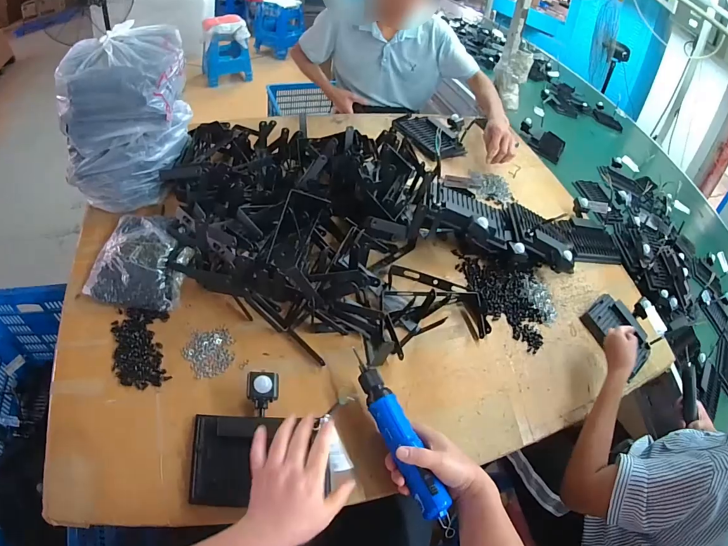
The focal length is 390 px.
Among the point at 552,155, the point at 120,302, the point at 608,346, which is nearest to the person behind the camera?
the point at 120,302

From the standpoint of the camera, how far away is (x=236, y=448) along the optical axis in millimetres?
429

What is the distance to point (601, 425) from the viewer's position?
49.5 centimetres

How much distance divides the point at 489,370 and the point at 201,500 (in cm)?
47.9

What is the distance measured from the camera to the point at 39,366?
76.6 cm

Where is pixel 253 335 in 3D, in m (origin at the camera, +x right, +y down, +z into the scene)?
(-0.170, 0.098, 0.585)

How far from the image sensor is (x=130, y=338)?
52.5 cm

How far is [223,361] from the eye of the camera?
54.8cm

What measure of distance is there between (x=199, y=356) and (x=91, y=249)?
31.3 centimetres

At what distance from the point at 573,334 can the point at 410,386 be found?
37.2 cm

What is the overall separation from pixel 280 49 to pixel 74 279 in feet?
10.91

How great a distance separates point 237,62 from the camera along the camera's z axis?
2.69 m

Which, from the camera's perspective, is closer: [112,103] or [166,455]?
[166,455]

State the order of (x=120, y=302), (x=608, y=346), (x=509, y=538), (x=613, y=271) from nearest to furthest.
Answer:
(x=509, y=538) < (x=120, y=302) < (x=608, y=346) < (x=613, y=271)

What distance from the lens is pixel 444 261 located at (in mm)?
758

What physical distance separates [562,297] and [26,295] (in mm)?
1163

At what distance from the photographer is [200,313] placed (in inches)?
23.16

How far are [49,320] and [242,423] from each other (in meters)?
0.64

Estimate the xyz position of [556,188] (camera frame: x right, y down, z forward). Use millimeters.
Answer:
(562, -235, 1013)

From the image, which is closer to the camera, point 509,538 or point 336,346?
point 509,538

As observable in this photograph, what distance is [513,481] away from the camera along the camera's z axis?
759 millimetres

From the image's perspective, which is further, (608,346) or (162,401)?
(608,346)

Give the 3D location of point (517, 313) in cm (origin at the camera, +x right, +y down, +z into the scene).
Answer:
(29.5, 7.6, 70.7)
